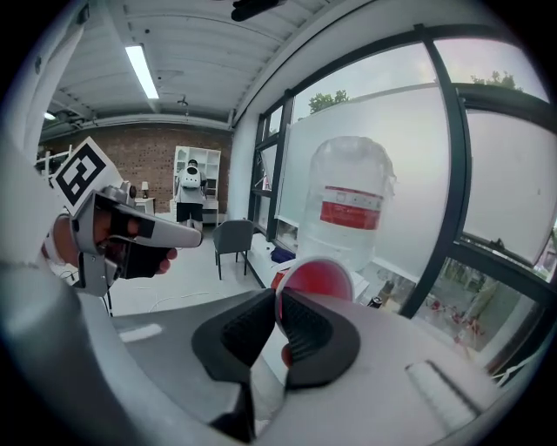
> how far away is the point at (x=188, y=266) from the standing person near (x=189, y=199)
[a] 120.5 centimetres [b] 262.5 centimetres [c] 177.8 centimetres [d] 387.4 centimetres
[a] 120.5 centimetres
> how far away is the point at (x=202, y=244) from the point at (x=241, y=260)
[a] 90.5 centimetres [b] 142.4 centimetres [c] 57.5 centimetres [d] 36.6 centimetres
[a] 90.5 centimetres
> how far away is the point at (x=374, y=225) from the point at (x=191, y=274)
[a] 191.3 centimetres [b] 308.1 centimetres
[a] 191.3 centimetres
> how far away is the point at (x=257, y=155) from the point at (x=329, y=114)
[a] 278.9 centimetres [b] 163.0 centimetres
[b] 163.0 centimetres
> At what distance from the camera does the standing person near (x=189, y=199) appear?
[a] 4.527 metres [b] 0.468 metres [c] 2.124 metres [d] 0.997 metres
[c] 2.124 metres
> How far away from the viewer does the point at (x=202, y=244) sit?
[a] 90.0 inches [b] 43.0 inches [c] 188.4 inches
[a] 90.0 inches
